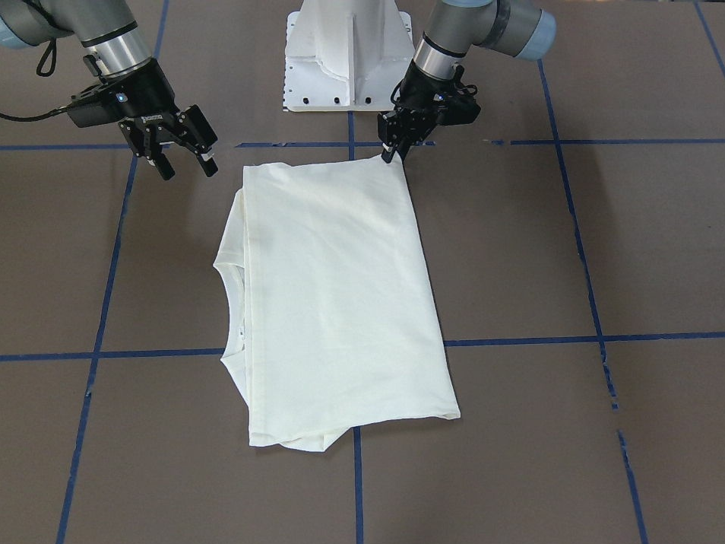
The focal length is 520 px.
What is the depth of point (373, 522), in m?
0.728
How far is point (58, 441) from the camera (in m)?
0.755
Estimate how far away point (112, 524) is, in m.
0.717
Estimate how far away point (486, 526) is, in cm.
73.3
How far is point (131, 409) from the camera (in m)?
0.780
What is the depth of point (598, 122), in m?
1.057
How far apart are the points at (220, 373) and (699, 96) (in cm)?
107.7
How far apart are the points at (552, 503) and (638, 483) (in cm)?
13.3
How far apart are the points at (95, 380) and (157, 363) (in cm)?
9.1
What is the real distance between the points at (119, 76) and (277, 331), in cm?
41.7
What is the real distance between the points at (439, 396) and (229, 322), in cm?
35.4
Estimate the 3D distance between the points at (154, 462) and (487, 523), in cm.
48.0
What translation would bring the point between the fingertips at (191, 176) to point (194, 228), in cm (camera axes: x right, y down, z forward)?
-3.0, 7.3, 9.2
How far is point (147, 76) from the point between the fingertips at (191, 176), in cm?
16.2
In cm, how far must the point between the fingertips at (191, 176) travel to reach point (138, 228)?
16.7
